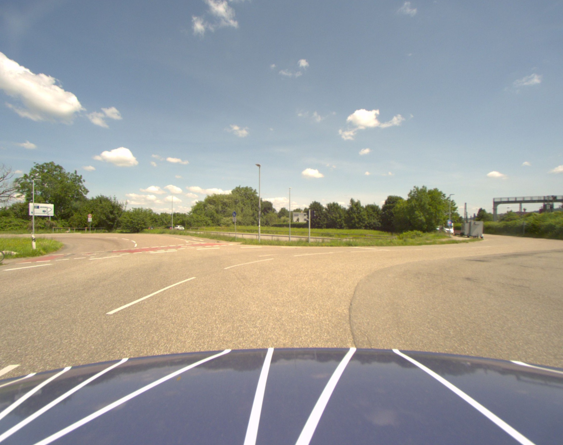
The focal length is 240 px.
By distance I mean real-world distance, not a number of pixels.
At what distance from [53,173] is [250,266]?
67.8m

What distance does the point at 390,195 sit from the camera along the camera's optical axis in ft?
233

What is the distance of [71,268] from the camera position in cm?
986

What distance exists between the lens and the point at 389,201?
70.2m

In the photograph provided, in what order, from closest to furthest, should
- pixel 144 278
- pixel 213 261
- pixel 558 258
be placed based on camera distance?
pixel 144 278, pixel 213 261, pixel 558 258

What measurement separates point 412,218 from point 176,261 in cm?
4923

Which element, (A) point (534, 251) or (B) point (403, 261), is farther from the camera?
(A) point (534, 251)

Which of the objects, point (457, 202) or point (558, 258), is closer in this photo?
point (558, 258)

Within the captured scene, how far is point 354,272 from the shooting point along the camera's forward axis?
814 cm

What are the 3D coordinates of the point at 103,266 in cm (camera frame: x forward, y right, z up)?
(1021, -777, -193)

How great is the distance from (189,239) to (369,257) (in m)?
19.3

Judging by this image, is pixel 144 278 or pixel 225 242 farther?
pixel 225 242

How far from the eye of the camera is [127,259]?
12114 millimetres

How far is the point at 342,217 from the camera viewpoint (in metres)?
80.8

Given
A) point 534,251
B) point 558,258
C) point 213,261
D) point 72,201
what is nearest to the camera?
point 213,261

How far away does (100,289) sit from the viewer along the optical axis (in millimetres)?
6369

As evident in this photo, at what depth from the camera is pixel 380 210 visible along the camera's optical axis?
77.5m

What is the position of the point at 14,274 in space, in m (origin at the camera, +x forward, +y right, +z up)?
(8.72, -10.15, -1.98)

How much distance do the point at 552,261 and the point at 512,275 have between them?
6.80 m

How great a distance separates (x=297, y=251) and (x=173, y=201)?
42.5m

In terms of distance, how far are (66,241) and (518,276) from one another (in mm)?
36094

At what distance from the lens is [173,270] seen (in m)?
8.94

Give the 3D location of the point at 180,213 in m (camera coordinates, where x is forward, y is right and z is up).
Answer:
(73.80, -31.38, 2.72)
